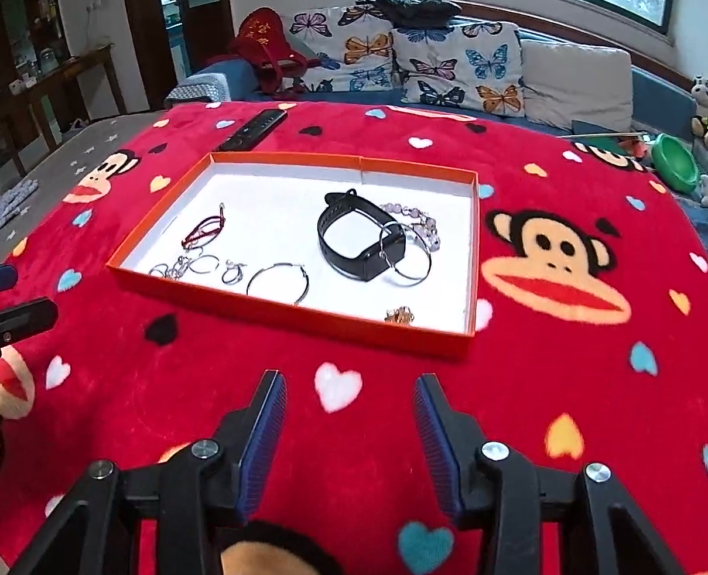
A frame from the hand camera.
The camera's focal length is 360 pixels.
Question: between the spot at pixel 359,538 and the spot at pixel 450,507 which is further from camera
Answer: The spot at pixel 359,538

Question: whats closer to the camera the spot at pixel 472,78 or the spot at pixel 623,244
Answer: The spot at pixel 623,244

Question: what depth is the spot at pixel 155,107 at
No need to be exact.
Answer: Roughly 2162 millimetres

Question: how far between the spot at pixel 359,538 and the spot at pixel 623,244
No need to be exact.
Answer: Roughly 362 millimetres

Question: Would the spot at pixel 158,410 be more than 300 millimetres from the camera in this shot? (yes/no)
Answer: No

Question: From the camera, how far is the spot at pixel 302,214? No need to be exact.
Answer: Roughly 330 millimetres

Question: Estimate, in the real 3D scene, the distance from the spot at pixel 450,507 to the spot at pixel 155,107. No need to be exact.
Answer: Roughly 2938 millimetres

